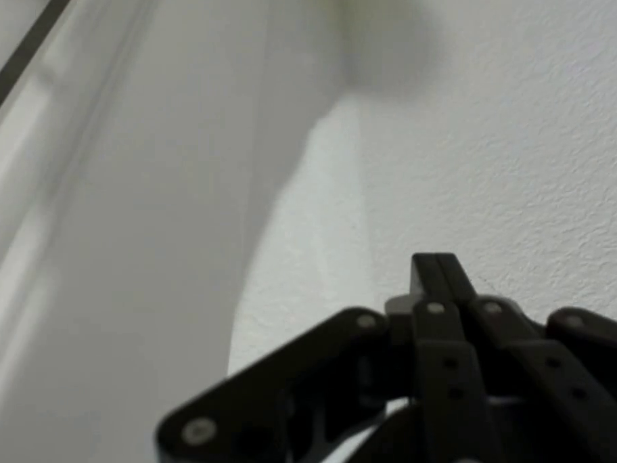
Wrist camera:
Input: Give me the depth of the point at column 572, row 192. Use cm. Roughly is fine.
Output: 31 cm
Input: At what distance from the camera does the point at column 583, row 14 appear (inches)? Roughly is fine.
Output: 15 in
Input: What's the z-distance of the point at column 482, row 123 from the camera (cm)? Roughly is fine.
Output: 39 cm
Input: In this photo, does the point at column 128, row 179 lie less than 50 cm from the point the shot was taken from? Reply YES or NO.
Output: YES
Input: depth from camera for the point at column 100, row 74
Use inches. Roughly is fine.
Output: 9 in
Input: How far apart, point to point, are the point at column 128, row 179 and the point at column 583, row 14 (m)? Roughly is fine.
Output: 0.38 m
